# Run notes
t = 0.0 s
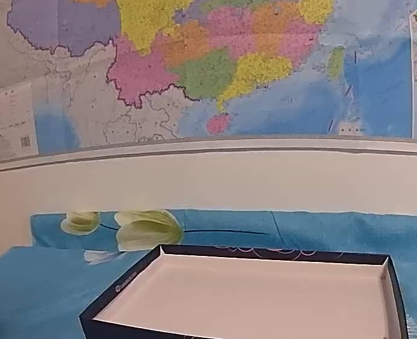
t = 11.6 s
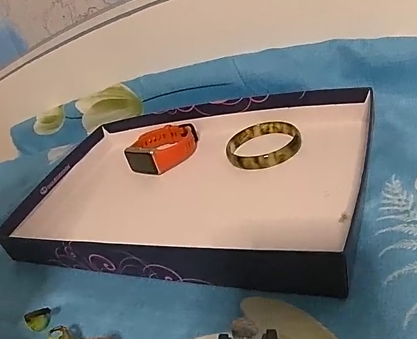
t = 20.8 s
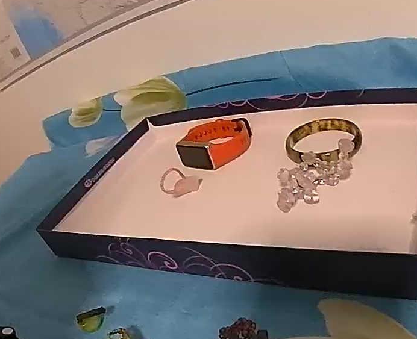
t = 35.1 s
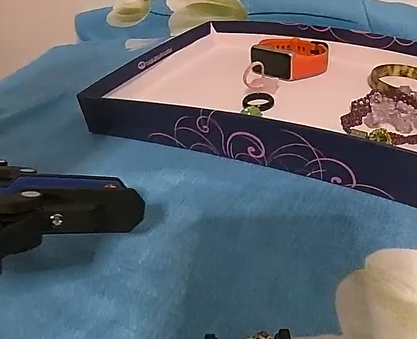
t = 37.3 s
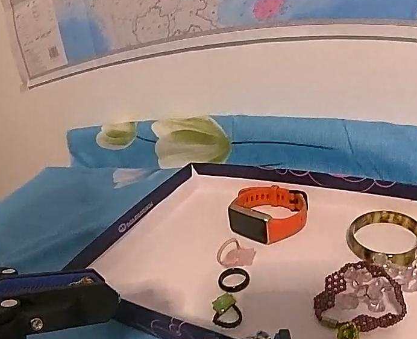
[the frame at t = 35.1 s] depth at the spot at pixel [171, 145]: 9.3 in
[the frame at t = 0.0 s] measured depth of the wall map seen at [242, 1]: 19.6 in
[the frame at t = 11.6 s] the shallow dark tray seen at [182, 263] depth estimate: 7.6 in
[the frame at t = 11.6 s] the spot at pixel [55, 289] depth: 9.7 in
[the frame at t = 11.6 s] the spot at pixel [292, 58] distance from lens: 15.3 in
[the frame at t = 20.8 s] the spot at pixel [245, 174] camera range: 11.6 in
